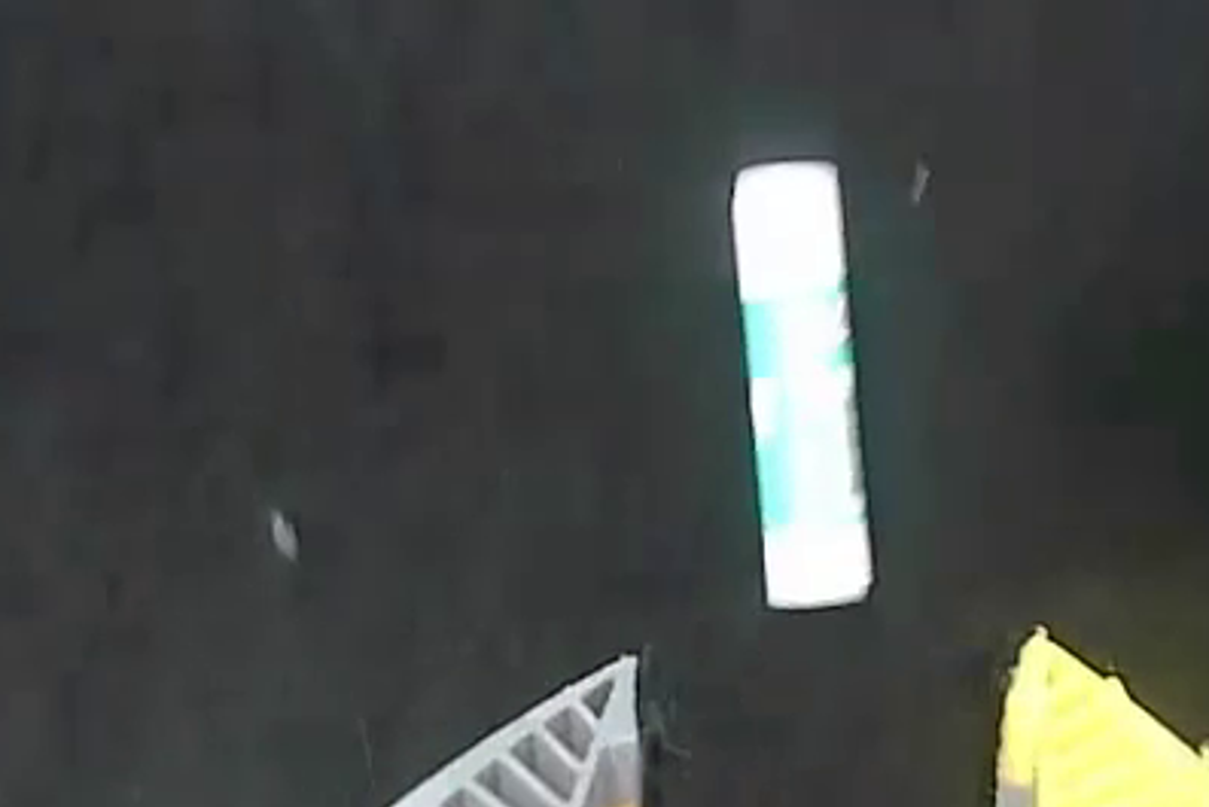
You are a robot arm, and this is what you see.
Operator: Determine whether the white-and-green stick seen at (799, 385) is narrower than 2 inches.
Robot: Yes.
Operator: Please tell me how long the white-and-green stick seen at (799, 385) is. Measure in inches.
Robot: 3.4 inches.
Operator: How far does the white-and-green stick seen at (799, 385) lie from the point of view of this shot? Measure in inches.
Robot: 10.3 inches.
